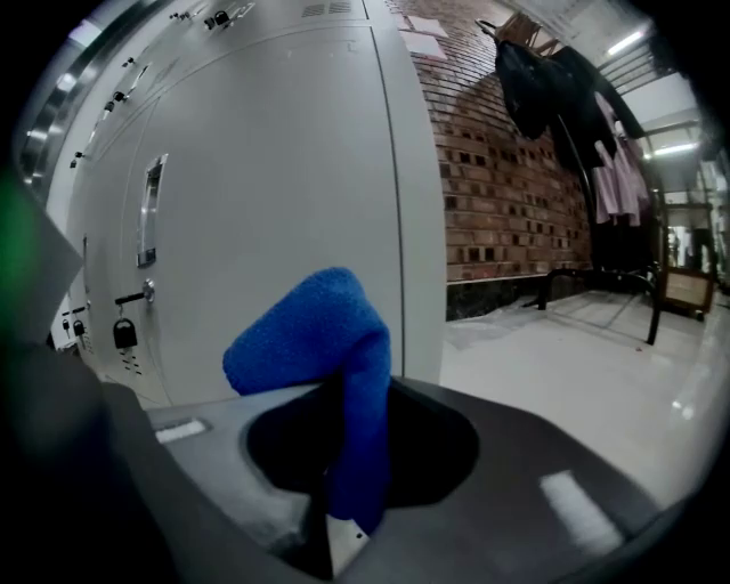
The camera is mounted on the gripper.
At which pixel can you see a brick wall, and how far away, in inches? Write "n/a" for anything that's not in the picture.
(514, 193), 20.5 inches

How far is it from the spot at pixel (306, 325) over to the spot at pixel (283, 216)?
2.9 inches

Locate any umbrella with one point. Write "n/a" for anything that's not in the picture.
n/a

How much is the distance from the door at (274, 205) to the spot at pixel (455, 238)? Write "n/a" for anything that's not in the picture.
23.0 inches

In this picture, how far from the camera is the spot at pixel (422, 193)?
4.2 inches

Find any cloth. Give the pixel, then the depth in inches. Write "n/a" for anything that's not in the picture.
(332, 366), 3.5 inches

